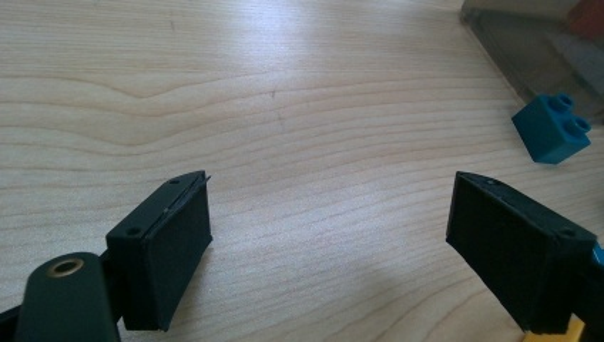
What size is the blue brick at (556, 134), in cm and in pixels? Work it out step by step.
Physical span ≈ 3.4 cm
Edges: (535, 99), (569, 156)
Apparent span = √((569 − 535)² + (156 − 99)²) = 66 px
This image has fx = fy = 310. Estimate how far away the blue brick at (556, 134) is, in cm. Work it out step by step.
Depth = focal length × physical span / apparent span = 310 × 3.4 / 66 = 16.0 cm
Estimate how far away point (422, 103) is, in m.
0.168
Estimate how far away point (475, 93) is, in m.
0.185
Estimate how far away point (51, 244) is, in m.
0.093
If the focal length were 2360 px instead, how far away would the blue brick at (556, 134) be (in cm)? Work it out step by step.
Depth = focal length × physical span / apparent span = 2360 × 3.4 / 66 = 121.6 cm
